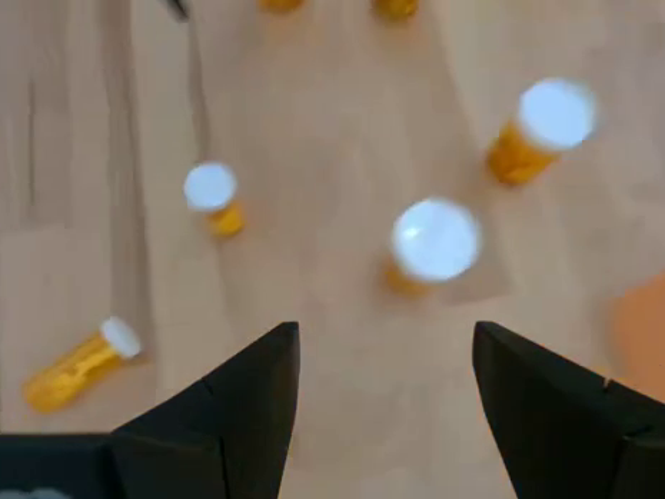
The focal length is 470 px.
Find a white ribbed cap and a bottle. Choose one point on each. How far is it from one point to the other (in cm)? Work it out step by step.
White ribbed cap: at (210, 185), depth ≈ 25.2 cm
Bottle: at (112, 345), depth ≈ 26.4 cm
Difference across the image ≈ 10.8 cm
Depth difference = 26.4 - 25.2 = 1.2 cm
Total distance = √(difference across the image² + depth difference²) = √(10.8² + 1.2²) = 10.9 cm
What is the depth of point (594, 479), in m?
0.063
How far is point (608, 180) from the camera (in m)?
0.337
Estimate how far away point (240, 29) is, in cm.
34.9
